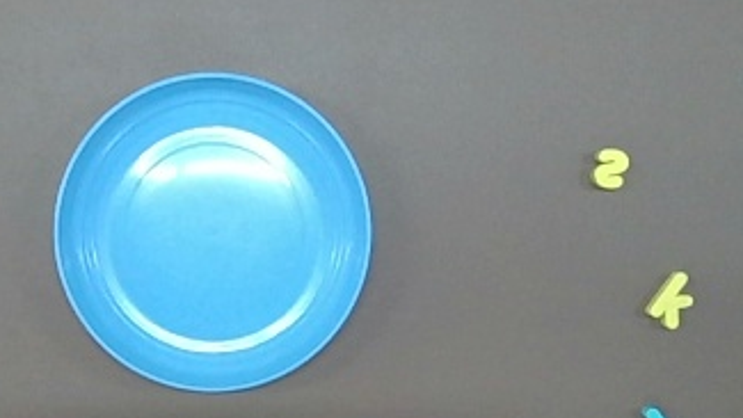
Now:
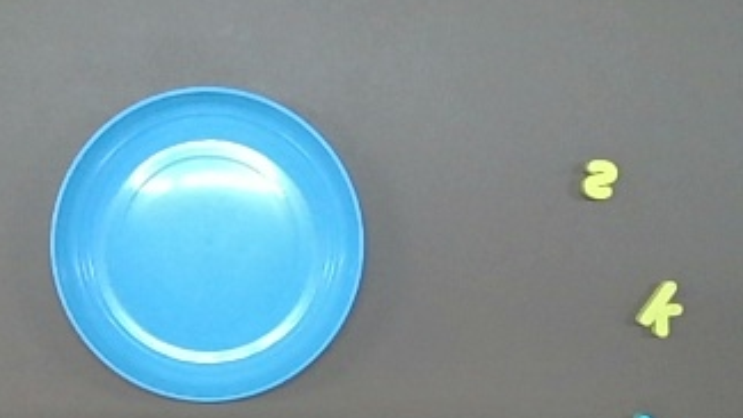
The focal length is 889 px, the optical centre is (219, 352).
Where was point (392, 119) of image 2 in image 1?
[400, 107]
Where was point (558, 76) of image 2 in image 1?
[570, 63]
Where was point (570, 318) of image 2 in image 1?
[579, 309]
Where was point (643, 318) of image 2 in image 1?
[653, 309]
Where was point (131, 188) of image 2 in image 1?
[135, 175]
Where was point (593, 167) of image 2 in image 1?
[604, 156]
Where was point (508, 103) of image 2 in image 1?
[518, 91]
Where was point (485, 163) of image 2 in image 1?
[495, 151]
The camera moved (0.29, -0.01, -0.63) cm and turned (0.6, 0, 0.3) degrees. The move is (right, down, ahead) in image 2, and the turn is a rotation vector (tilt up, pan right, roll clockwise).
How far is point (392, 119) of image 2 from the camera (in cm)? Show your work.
Match in image 1: (400, 107)
Lens distortion: small
With the camera's turn undone = (400, 107) rotated by (-0.6, 0, -0.3) degrees = (398, 116)
Shift in x = 398 - 392 = 6 px, too small to triangulate
Depth ~ 56.9 cm
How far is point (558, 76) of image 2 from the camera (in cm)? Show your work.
Match in image 1: (570, 63)
Lens distortion: small
With the camera's turn undone = (570, 63) rotated by (-0.6, 0, -0.3) degrees = (567, 71)
Shift in x = 567 - 558 = 9 px, too small to triangulate
Depth ~ 56.3 cm
